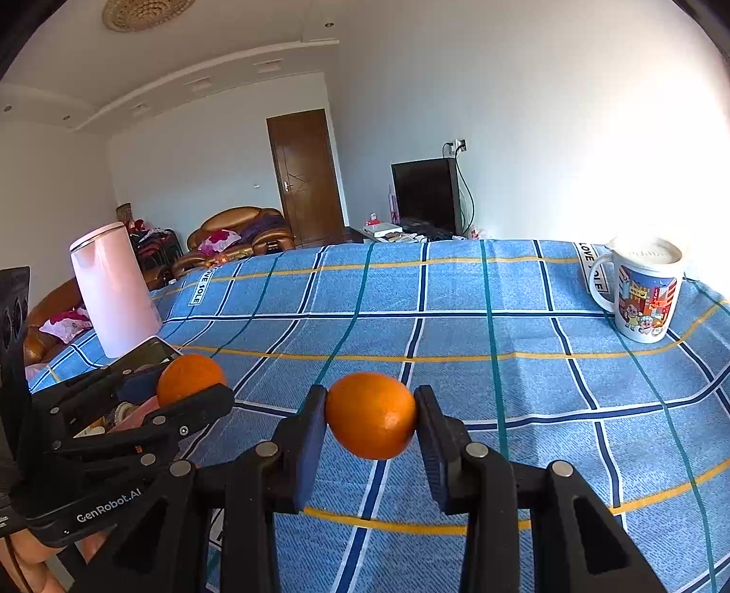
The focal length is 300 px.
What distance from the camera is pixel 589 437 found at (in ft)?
0.454

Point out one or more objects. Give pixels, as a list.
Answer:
- pink kettle [113,289]
- cartoon mug [645,292]

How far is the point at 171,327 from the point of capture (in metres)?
0.429

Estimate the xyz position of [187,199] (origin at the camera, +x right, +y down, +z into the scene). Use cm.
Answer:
(-255.2, -144.9, 352.3)

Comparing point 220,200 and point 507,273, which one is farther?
point 220,200

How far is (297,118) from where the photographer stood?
3.728m

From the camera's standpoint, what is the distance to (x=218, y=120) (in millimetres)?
3307

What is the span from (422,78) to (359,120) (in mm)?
1472

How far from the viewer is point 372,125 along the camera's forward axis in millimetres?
2585

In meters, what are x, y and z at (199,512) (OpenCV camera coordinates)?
(-0.044, 0.055, 0.052)

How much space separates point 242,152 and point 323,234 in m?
1.795

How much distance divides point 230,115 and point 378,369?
4.550m

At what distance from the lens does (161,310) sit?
1.624ft

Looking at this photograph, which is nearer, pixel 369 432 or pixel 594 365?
pixel 369 432

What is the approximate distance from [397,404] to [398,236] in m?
2.003

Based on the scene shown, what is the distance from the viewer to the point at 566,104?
74.0cm

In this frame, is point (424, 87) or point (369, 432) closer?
point (369, 432)

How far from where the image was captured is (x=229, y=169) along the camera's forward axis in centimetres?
361.3
